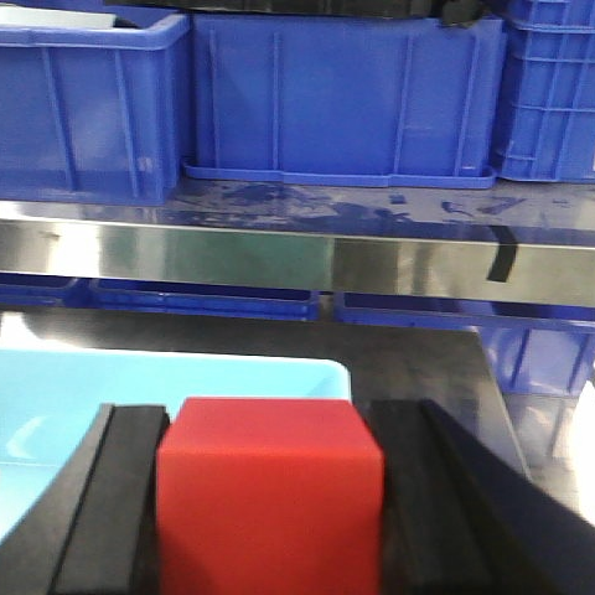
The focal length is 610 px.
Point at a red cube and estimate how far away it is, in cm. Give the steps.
Pixel: (270, 490)
Edges: (156, 495), (383, 495)
Apparent size = 383 − 156 = 227 px
Real size ≈ 3.4 cm
Depth = focal length × real size / apparent size = 610 × 3.4 / 227 = 9.1 cm
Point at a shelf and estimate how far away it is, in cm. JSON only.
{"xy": [264, 254], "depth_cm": 56.0}
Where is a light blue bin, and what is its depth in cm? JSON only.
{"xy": [17, 410], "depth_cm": 42.6}
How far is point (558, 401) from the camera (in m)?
1.159
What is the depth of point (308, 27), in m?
0.648
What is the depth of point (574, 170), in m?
0.704
